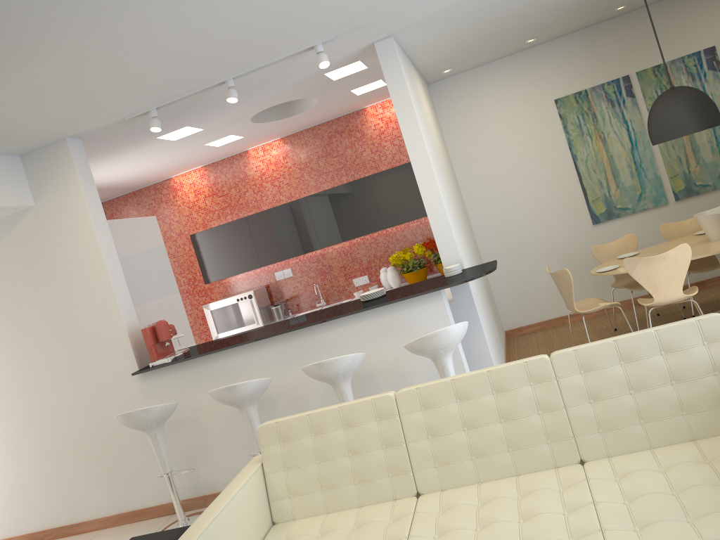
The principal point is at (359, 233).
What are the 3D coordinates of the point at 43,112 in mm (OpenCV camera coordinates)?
(-2200, -838, 4332)

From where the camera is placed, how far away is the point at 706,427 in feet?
8.88

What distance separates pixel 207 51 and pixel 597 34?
4768 mm

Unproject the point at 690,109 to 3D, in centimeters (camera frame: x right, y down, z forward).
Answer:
(286, -107, 538)

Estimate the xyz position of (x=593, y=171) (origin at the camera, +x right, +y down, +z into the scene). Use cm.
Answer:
(266, -71, 709)

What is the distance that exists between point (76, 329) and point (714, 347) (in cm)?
461

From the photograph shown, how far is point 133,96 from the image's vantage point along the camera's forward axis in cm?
458

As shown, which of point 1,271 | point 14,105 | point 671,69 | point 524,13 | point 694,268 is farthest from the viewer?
point 671,69

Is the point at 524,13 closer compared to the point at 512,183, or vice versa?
the point at 524,13

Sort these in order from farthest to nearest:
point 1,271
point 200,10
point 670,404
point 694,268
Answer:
point 694,268 > point 1,271 > point 200,10 > point 670,404

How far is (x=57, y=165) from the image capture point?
509 centimetres

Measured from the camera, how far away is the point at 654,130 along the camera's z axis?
5.61 m

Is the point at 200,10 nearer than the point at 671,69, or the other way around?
the point at 200,10

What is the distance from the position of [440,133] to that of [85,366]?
14.1 ft

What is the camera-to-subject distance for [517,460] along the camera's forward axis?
2.91 metres

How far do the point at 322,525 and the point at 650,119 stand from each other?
180 inches

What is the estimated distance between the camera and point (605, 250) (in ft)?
21.1

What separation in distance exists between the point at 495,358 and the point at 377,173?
285cm

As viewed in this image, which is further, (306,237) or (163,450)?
(306,237)

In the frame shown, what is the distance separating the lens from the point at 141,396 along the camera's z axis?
5078 mm

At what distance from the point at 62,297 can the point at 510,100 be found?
5154mm

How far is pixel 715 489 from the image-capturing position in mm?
2322

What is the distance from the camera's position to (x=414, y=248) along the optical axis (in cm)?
707
